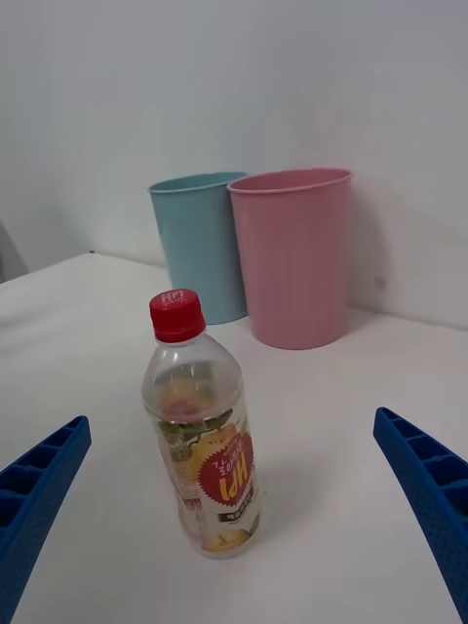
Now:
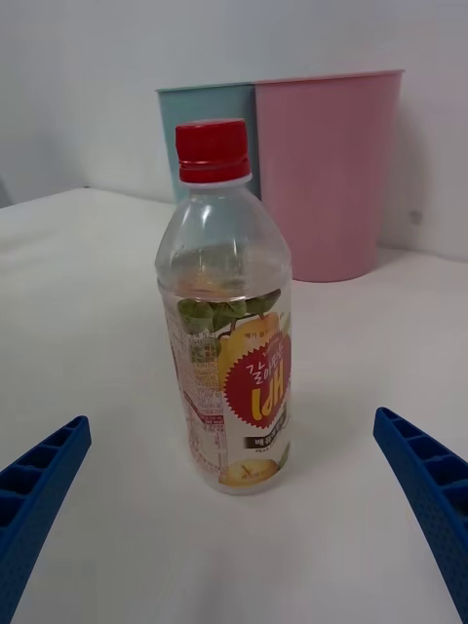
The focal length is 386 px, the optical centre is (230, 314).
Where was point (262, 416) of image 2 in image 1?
[230, 498]
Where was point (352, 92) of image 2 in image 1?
[307, 200]
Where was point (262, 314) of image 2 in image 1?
[219, 428]
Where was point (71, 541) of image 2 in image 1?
[84, 605]
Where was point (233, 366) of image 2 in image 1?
[202, 463]
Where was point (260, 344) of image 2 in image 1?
[221, 448]
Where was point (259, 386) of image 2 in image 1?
[224, 476]
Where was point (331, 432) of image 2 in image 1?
[296, 499]
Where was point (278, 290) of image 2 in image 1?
[230, 409]
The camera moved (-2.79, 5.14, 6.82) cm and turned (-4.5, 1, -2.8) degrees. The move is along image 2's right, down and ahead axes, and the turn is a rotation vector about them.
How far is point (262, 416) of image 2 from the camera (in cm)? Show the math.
In image 1: (230, 498)
Lens distortion: small
With the camera's turn undone = (230, 498) rotated by (4.5, -1, 2.8) degrees = (215, 462)
Disparity in x = 215 − 262 = -47 px
Pixels from centre = 215 − 230 = -15 px
Depth = (focal length × move right − pixels from centre × move ahead) / disparity = (386 × (-2.79) − (-15) × 6.82) / (-47) = (-1076.94 − (-102.3)) / (-47) = -974.64 / (-47) = 20.7 cm
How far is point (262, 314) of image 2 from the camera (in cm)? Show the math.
In image 1: (219, 428)
Lens distortion: small
With the camera's turn undone = (219, 428) rotated by (4.5, -1, 2.8) degrees = (208, 395)
Disparity in y = 395 − 314 = 81 px
Pixels from centre = 395 − 314 = 81 px
Depth = (focal length × move down − pixels from centre × move ahead) / disparity = (386 × 5.14 − 81 × 6.82) / 81 = (1984.04 − 552.42) / 81 = 1431.62 / 81 = 17.7 cm
